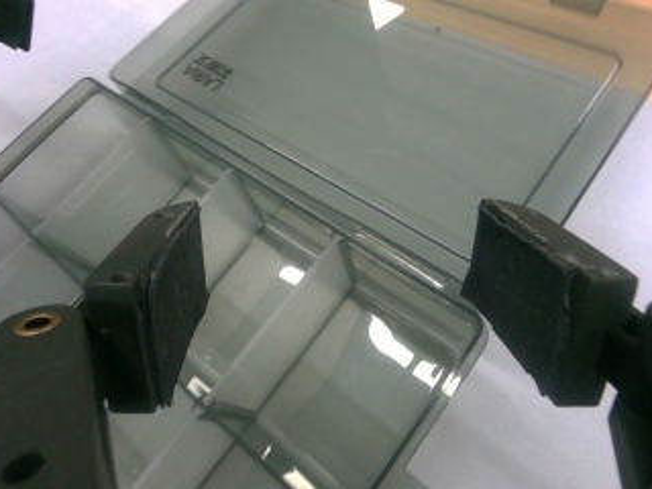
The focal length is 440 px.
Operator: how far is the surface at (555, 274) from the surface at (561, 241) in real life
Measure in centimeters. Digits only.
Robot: 0.8
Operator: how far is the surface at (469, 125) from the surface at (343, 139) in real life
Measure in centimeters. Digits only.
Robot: 5.6
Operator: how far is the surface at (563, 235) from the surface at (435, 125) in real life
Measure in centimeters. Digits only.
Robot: 12.6
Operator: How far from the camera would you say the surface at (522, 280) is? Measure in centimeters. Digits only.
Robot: 8.6
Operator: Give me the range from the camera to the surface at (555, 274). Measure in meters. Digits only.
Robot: 0.077
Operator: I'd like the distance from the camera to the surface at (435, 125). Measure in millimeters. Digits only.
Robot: 200
